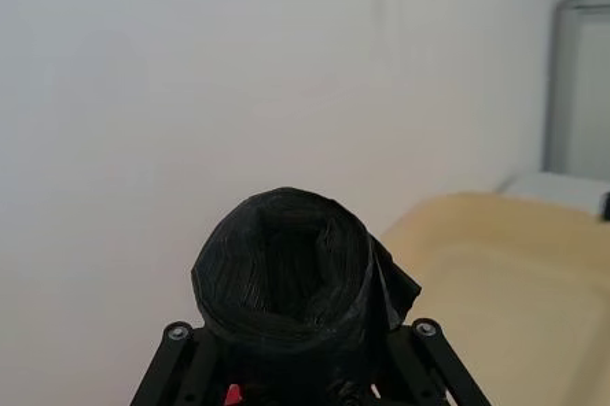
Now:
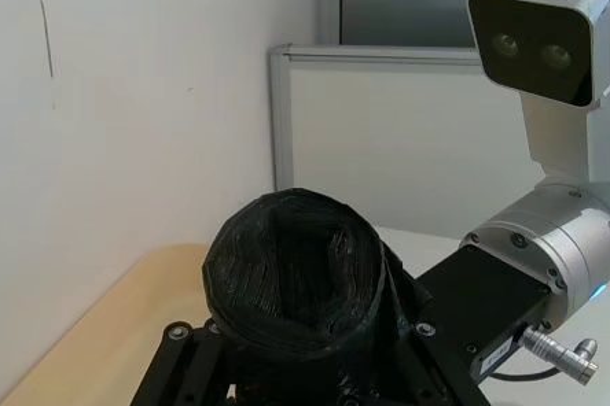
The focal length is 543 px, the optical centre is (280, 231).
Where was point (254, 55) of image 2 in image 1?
[543, 9]
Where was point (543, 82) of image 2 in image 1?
moved
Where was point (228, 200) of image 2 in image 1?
[502, 160]
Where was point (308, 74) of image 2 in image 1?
[603, 27]
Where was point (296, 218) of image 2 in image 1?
moved
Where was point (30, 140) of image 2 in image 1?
[356, 78]
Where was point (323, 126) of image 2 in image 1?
out of view
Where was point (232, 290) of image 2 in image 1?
on the gripper
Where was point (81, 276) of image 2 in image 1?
[376, 211]
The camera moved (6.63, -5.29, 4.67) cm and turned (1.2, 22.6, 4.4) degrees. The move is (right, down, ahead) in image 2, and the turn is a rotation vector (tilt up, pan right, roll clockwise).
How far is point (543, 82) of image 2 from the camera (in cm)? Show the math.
In image 1: it moved, so can't triangulate
Depth by eye ≈ 16.5 cm
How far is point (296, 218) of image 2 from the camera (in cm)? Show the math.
In image 1: it moved, so can't triangulate
Depth by eye ≈ 15.0 cm
